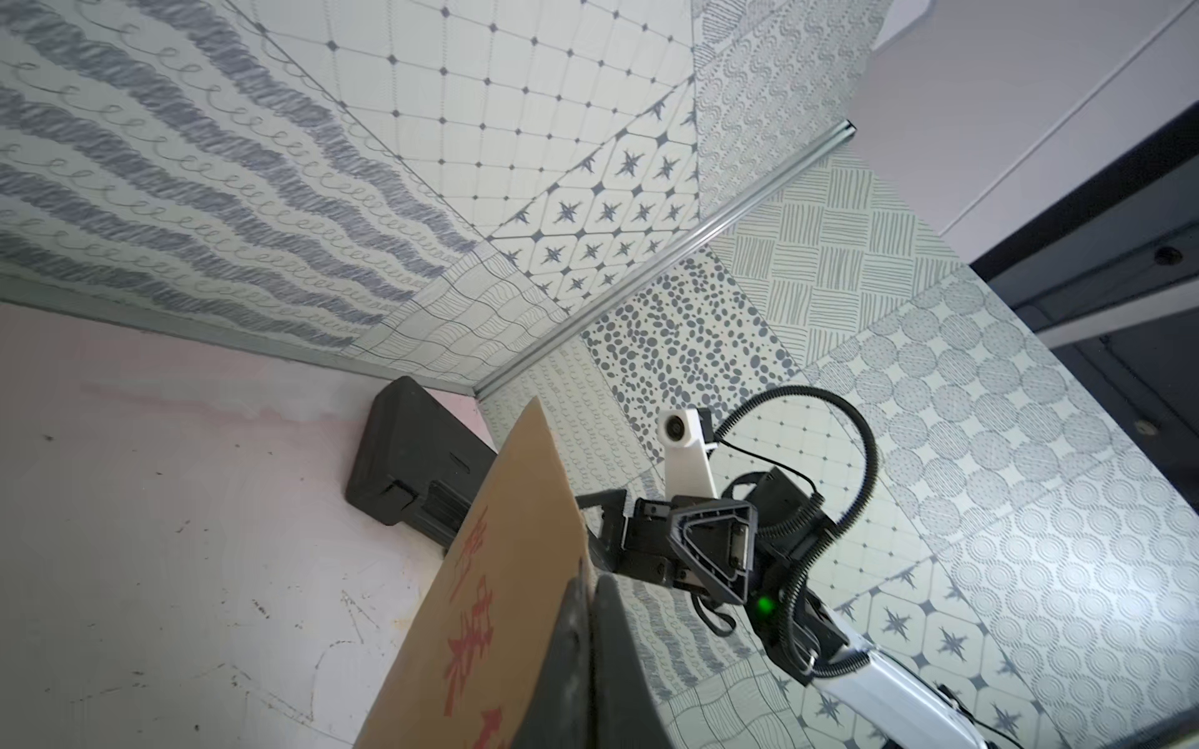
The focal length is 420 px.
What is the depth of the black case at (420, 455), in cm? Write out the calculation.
Actual size ≈ 17.6 cm
Edge pixels: (386, 524), (444, 408)
Size in pixels = sqrt((444 - 386)^2 + (524 - 408)^2) = 130 px
Depth = focal length * actual size / size in pixels = 420 * 17.6 / 130 = 56.9 cm
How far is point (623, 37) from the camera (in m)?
0.442
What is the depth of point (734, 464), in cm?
82.4
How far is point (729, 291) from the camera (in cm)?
89.0
